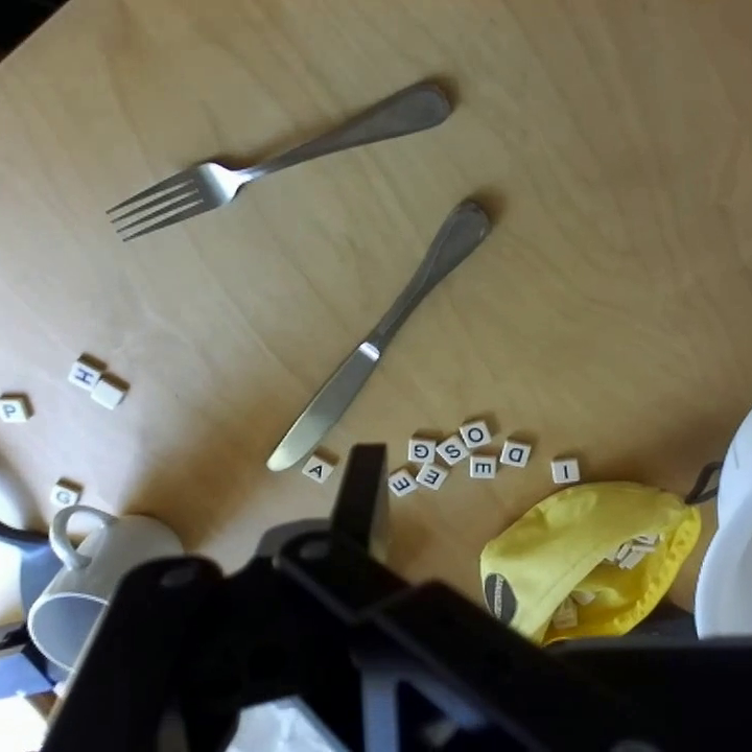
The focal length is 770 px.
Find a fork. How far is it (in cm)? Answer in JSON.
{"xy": [413, 111], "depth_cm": 43.9}
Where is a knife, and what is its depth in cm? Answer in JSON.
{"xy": [464, 231], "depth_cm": 46.9}
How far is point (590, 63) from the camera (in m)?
0.42
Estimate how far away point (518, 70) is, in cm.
42.8
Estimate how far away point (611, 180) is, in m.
0.45
